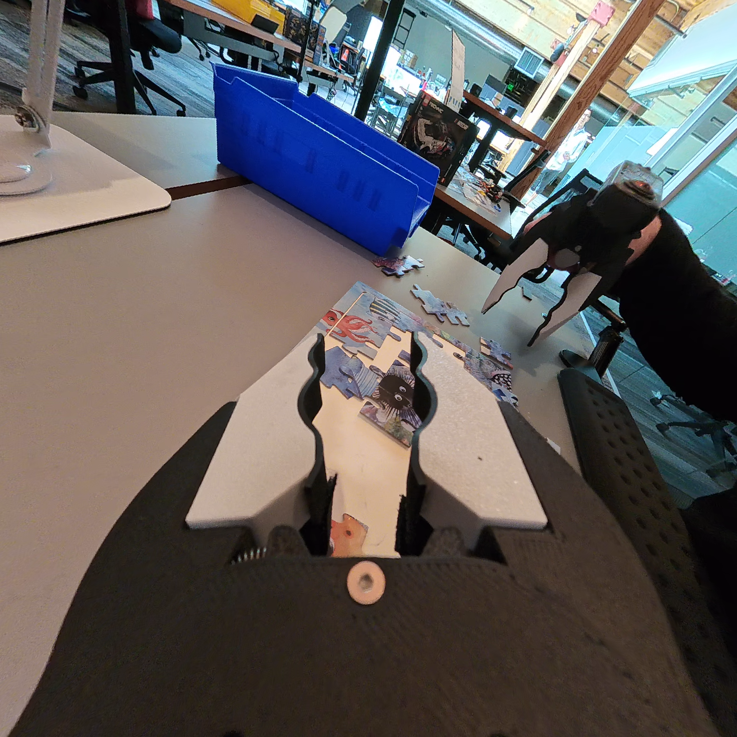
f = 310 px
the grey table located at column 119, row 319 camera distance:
20.8 cm
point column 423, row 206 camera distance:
52.8 cm
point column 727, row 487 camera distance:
214.0 cm
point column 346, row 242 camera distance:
43.3 cm
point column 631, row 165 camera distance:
25.6 cm
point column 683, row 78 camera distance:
394.3 cm
